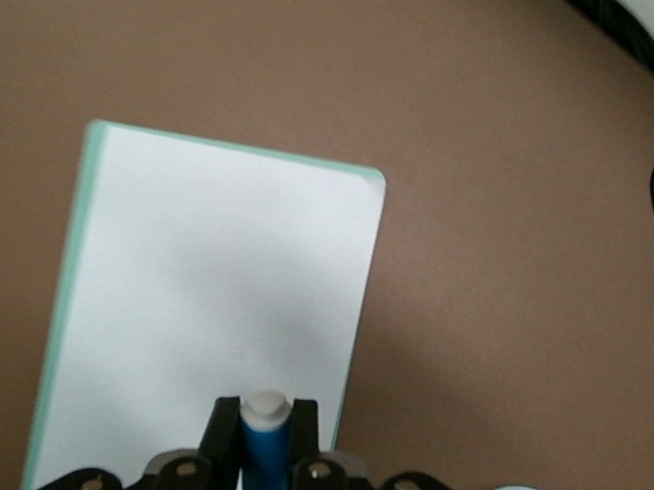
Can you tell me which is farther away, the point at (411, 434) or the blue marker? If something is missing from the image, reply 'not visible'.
the point at (411, 434)
